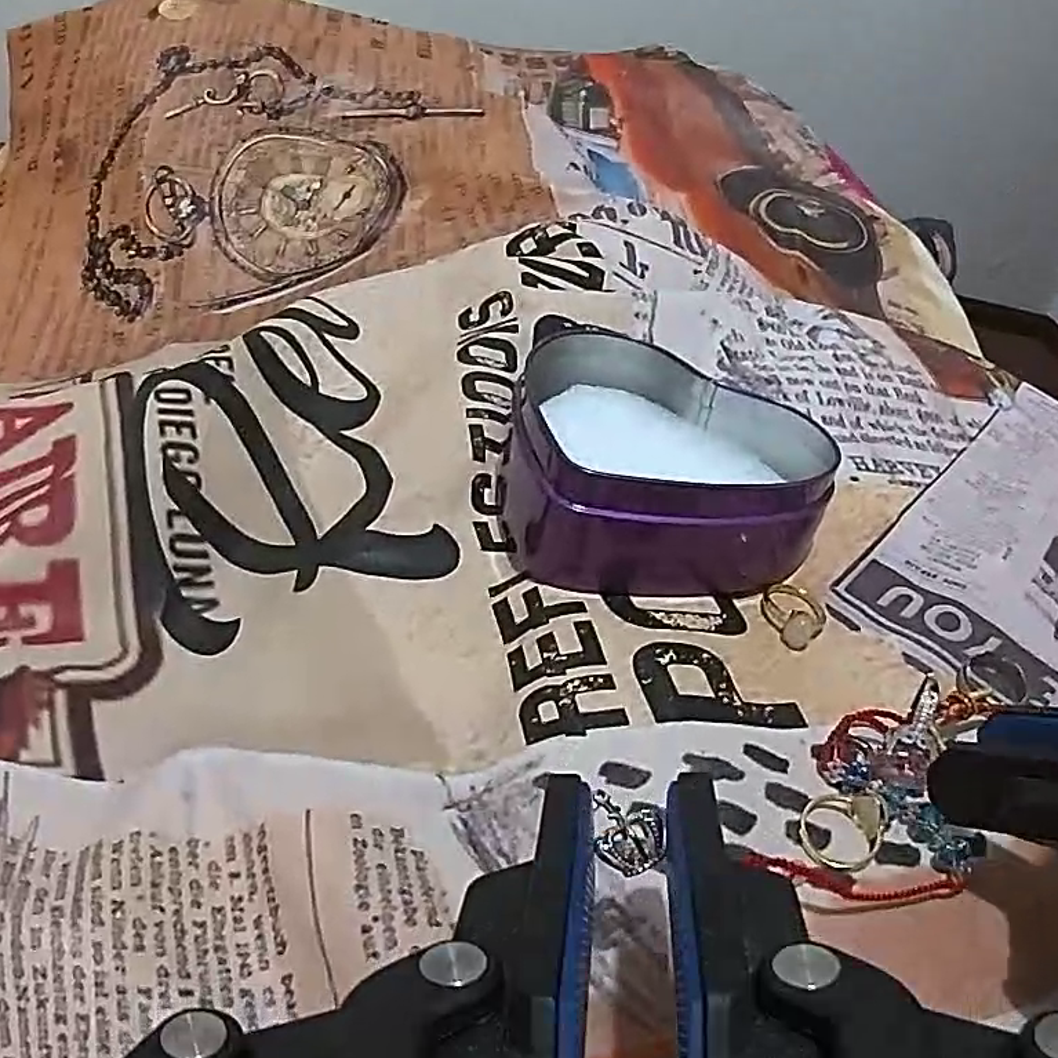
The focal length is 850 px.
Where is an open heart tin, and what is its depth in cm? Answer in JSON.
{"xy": [673, 500], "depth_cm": 20.8}
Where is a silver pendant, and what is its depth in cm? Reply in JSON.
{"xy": [632, 843], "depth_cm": 15.7}
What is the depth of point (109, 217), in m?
0.41
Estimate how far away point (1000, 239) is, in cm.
185.9
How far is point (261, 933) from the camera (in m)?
0.13
